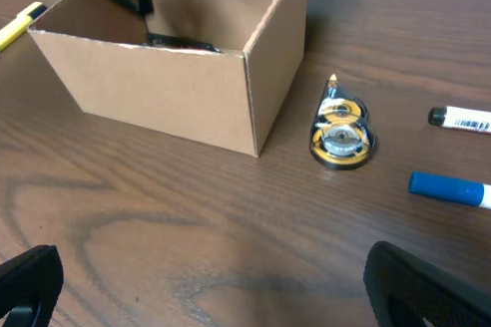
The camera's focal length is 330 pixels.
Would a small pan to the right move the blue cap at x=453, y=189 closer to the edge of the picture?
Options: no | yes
no
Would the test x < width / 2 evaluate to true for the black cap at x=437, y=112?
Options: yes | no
no
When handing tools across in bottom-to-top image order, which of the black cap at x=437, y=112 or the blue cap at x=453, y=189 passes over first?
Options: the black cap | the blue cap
the blue cap
